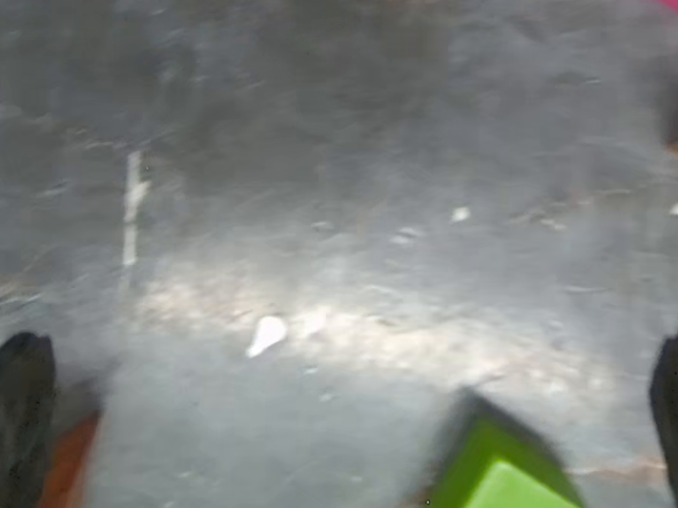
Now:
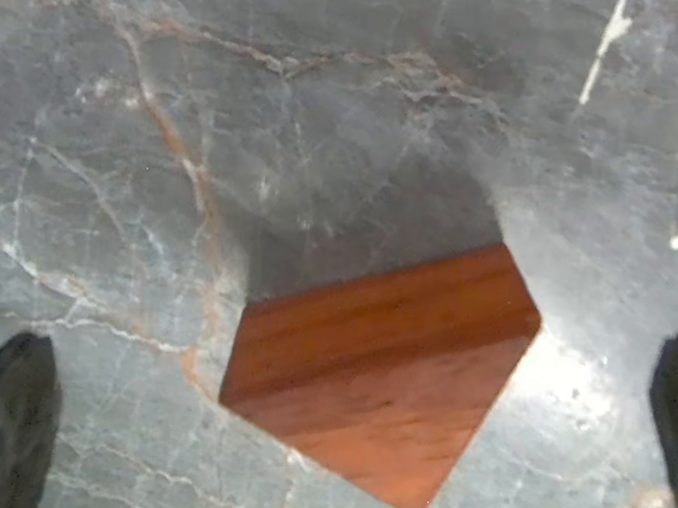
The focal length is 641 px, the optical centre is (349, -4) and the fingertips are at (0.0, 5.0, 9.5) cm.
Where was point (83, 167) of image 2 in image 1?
out of view
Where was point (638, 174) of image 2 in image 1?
[198, 307]
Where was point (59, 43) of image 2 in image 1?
out of view
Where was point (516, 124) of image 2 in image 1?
[76, 304]
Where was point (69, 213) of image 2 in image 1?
out of view
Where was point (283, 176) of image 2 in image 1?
out of view
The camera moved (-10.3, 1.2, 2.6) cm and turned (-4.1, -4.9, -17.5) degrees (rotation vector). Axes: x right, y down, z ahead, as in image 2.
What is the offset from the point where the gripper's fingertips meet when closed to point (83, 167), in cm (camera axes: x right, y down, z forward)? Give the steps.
Match in image 1: out of view, so can't triangulate
Depth ~ 13.7 cm
Right of the camera ~ -5.7 cm
Down from the camera ~ 3.4 cm
Offset = (right, down, depth) - fingertips = (-5.7, 3.4, 13.7) - (0.0, 5.0, 9.5) = (-5.7, -1.6, 4.2) cm
Between the fingers? no
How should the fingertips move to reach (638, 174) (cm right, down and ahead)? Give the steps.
Match in image 1: (198, 307)
Lens distortion: small
Without the rotation = (198, 307) rotated by (4.1, 4.9, 17.5) degrees = (183, 199)
Disparity in x = 183 - 638 = -455 px
Pixels from centre = 183 - 349 = -166 px
Depth = (focal length * move right - pixels from centre * move ahead) / disparity = (641 * (-10.3) - (-166) * 2.6) / (-455) = (-6602.3 - (-431.6)) / (-455) = -6170.7 / (-455) = 13.6 cm
Right of the camera ~ 6.1 cm
Down from the camera ~ 3.5 cm
Offset = (right, down, depth) - fingertips = (6.1, 3.5, 13.6) - (0.0, 5.0, 9.5) = (6.1, -1.5, 4.1) cm
Between the fingers? no
